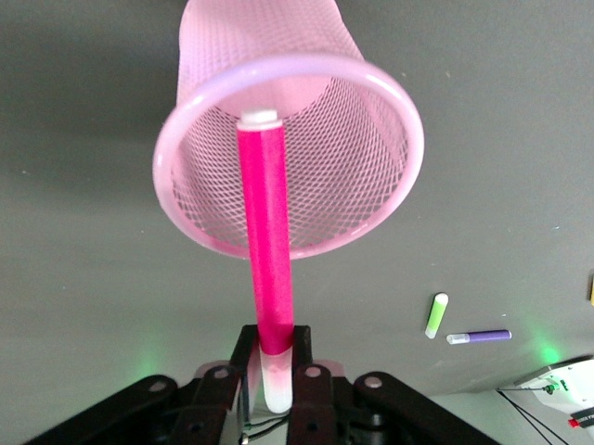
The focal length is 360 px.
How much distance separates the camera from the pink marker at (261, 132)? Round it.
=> 11 centimetres
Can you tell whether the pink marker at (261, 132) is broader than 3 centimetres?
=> nope
